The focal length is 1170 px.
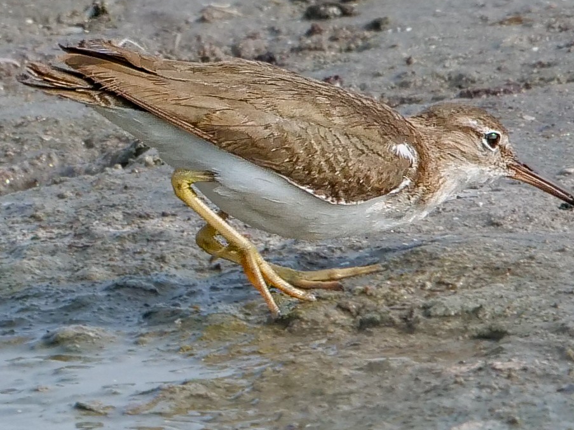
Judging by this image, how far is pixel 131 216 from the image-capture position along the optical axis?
8.33m

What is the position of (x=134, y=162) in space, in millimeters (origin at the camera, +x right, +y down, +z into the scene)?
(-1195, -408, 9158)

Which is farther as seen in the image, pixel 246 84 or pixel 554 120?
pixel 554 120

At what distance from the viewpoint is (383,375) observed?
5956mm

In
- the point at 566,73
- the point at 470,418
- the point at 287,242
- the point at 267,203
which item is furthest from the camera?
the point at 566,73

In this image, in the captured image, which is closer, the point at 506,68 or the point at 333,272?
the point at 333,272

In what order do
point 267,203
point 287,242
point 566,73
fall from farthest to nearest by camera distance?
point 566,73, point 287,242, point 267,203

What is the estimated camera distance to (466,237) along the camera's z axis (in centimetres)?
753

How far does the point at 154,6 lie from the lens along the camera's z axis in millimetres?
11711

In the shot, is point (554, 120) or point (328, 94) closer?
point (328, 94)

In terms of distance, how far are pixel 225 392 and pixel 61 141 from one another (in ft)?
14.6

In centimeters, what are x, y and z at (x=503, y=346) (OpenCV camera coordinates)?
(113, 69, 608)

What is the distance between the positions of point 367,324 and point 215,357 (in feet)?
2.88

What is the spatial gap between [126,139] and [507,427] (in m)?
5.38

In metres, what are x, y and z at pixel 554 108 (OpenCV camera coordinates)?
(2.13, -0.85, 9.24)

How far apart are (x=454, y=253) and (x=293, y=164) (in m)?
1.35

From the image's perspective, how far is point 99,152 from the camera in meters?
9.80

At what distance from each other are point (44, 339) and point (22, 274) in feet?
2.68

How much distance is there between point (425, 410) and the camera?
18.3ft

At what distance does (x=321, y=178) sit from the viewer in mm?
6507

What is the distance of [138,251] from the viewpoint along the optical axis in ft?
25.7

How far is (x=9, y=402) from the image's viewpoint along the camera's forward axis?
621 cm

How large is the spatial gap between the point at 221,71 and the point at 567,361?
2552 millimetres
